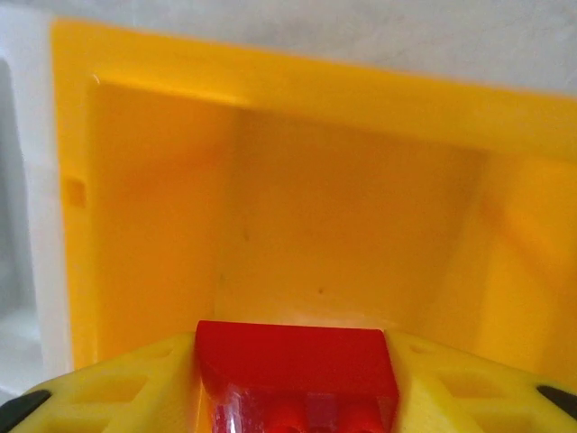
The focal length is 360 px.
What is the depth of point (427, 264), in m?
0.140
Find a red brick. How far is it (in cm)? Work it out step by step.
Position in the image: (297, 362)
Edge pixels: (202, 377), (394, 377)
Size in the image = 394 - 202 = 192 px
Real size ≈ 4.2 cm
Distance = focal length × real size / size in the image = 360 × 4.2 / 192 = 7.9 cm
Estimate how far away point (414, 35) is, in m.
0.120
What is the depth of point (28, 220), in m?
0.185
